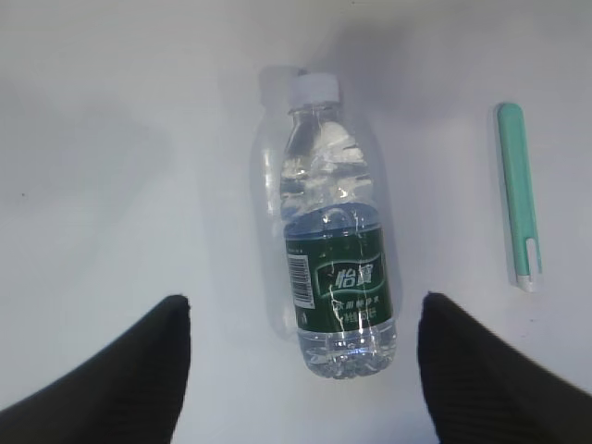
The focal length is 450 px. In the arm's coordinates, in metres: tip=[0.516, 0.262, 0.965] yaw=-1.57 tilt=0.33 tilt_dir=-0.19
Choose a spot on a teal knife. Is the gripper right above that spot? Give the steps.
Teal knife: pixel (517, 190)
Going straight down, the gripper lands at: (285, 249)
Offset right in the image ≈ 0.159 m
Offset up in the image ≈ 0.036 m
Image right, in the arm's axes = (cos(yaw), sin(yaw)) = (cos(-1.57), sin(-1.57)) = (0.001, -1.000)
Image up, in the arm's axes = (-sin(yaw), cos(yaw)) = (1.000, 0.001)
Move = offset right × image right + offset up × image up = 0.159 × (0.001, -1.000) + 0.036 × (1.000, 0.001) = (0.036, -0.159) m
New position = tip + move = (0.516, 0.262) + (0.036, -0.159) = (0.552, 0.103) m
Length of the move = √(0.036² + (-0.159)²) = 0.163 m
Lined up (within 0.02 m)? 0.163 ≥ 0.02, so no
